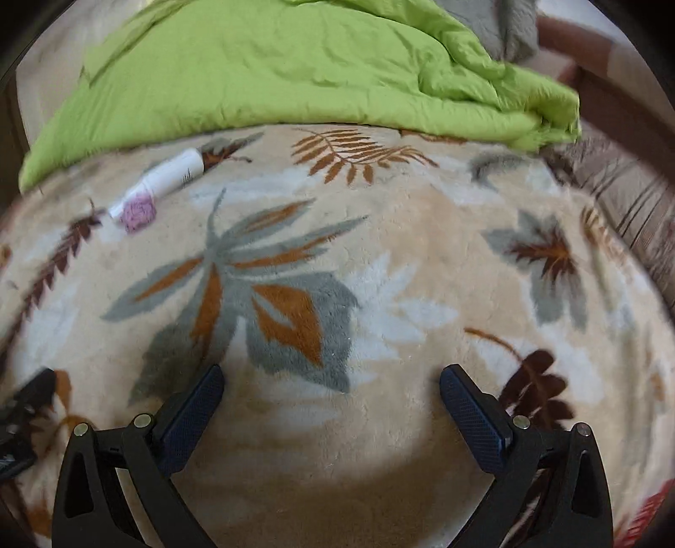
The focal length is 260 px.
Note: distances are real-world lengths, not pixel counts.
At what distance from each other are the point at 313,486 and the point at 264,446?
0.079 feet

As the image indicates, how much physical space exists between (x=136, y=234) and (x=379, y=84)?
395mm

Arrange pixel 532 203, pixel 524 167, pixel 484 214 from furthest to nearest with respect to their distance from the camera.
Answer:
pixel 524 167
pixel 532 203
pixel 484 214

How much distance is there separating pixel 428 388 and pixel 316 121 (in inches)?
13.01

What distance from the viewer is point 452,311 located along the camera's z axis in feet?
0.406

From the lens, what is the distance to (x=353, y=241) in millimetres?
149

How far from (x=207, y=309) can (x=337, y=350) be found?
0.069 m

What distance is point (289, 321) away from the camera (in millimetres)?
118

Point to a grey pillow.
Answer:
(498,25)

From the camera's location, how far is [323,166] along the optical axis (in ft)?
0.704

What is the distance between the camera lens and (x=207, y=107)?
10.15 inches

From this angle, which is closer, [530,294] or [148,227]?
[530,294]

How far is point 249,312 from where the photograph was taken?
121 mm

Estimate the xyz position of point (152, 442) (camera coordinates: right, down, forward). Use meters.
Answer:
(-0.054, 0.045, 0.053)

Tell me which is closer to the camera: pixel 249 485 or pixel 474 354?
pixel 249 485

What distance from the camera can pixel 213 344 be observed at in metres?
0.110

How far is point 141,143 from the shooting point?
26.5 centimetres

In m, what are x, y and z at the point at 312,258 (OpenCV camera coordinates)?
(-0.011, -0.018, 0.143)
